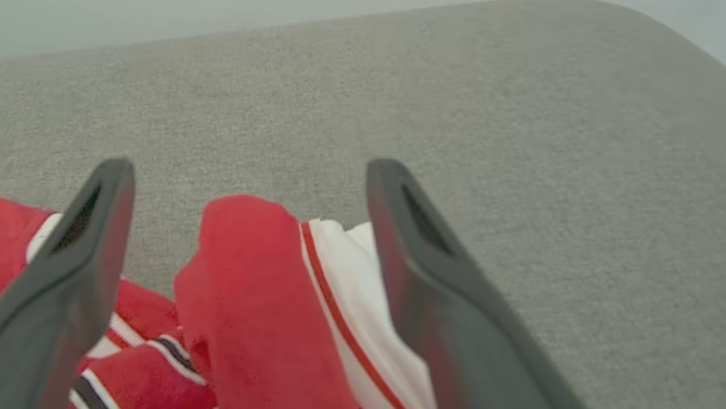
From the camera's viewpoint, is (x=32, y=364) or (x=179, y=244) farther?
(x=179, y=244)

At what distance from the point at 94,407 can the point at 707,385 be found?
21.0 cm

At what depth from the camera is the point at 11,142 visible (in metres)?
0.309

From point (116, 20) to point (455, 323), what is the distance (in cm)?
57.6

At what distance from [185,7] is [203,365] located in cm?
49.4

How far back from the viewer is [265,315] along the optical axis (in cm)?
16.0

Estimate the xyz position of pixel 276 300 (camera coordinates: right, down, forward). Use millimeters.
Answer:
(-24, 26, 163)

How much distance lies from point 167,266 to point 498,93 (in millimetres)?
222

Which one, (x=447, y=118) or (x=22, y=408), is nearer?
(x=22, y=408)

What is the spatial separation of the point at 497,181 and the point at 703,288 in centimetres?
9.2

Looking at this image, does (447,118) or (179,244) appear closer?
(179,244)

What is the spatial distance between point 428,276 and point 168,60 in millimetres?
358

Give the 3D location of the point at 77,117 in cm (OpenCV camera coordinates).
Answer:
(-17.3, -5.2, 32.9)

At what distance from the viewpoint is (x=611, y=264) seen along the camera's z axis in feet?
0.897

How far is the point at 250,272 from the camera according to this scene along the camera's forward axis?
0.538ft

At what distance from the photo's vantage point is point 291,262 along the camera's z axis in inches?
6.74

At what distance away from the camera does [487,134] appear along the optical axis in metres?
0.333

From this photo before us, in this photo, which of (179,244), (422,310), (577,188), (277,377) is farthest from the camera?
(577,188)

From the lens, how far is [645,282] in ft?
0.883

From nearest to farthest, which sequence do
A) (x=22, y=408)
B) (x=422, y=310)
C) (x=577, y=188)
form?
1. (x=22, y=408)
2. (x=422, y=310)
3. (x=577, y=188)

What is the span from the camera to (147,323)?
19.0 cm

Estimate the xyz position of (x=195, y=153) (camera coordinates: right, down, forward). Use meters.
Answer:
(-0.090, -0.027, 0.307)

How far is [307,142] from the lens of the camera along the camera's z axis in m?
0.317
